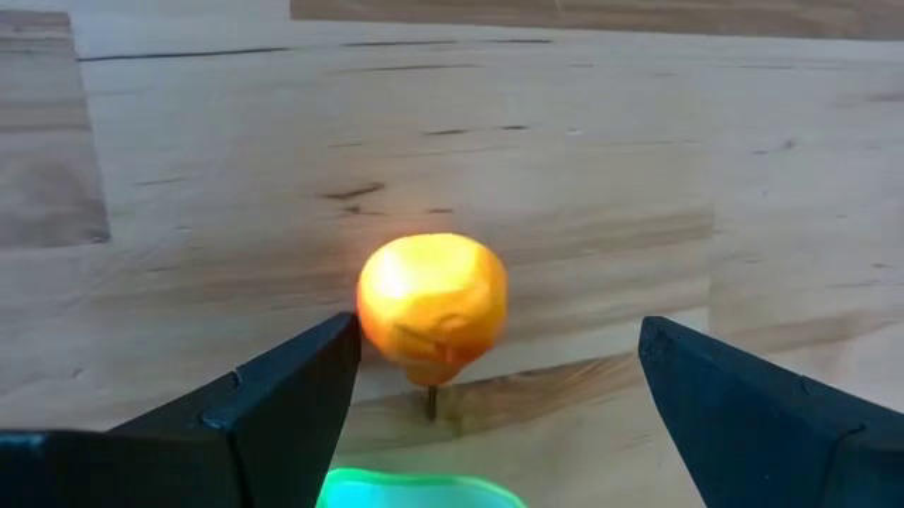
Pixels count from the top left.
Seen from the camera, the small orange fruit lies at a depth of 3.4 inches.
The width across the small orange fruit works out to 1.2 inches.
